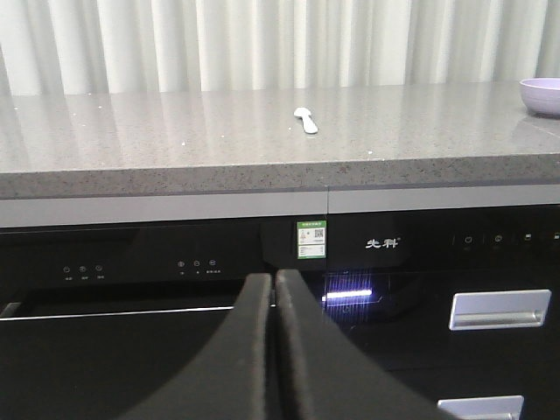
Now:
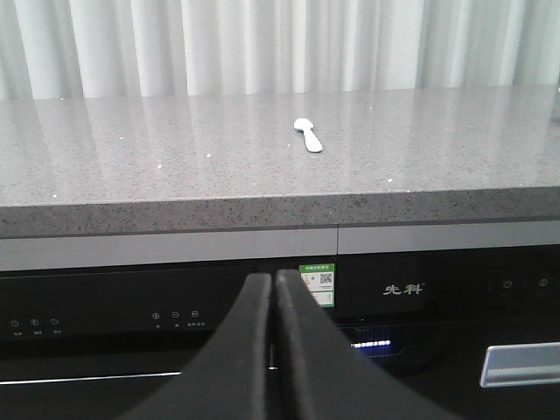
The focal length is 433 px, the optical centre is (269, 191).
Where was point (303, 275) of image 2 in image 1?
[300, 231]
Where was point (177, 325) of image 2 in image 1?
[197, 272]
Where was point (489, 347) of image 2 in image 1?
[455, 295]
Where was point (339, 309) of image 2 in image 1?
[329, 260]
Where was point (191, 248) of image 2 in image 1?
[210, 206]
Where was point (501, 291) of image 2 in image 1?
[463, 245]
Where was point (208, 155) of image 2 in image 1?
[222, 136]
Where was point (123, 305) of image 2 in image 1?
[155, 254]
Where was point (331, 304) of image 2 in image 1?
[323, 255]
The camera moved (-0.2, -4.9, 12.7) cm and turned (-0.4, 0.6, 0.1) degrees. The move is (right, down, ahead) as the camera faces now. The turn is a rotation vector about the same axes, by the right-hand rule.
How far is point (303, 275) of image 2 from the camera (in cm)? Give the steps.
In image 1: (300, 231)
Lens distortion: small
Without the rotation = (300, 231) rotated by (0.4, -0.6, -0.1) degrees = (295, 228)
Shift in y = 228 - 275 = -47 px
Pixels from centre = 228 - 191 = 37 px
Depth = (focal length · move down - pixels from centre · move ahead) / shift = (433 · (-4.9) - 37 · 12.7) / (-47) = (-2121.7 - 469.9) / (-47) = -2591.6 / (-47) = 55.1 cm
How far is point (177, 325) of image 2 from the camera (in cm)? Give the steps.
In image 1: (197, 272)
Lens distortion: small
Without the rotation = (197, 272) rotated by (0.4, -0.6, -0.1) degrees = (193, 269)
Shift in y = 269 - 325 = -56 px
Pixels from centre = 269 - 191 = 78 px
Depth = (focal length · move down - pixels from centre · move ahead) / shift = (433 · (-4.9) - 78 · 12.7) / (-56) = (-2121.7 - 990.6) / (-56) = -3112.3 / (-56) = 55.6 cm
